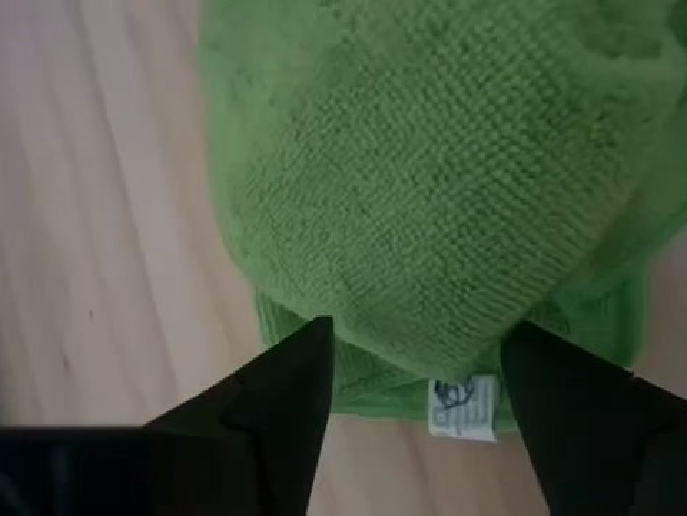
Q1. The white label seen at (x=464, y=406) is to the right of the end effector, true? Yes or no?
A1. yes

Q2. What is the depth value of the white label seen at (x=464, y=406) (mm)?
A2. about 121 mm

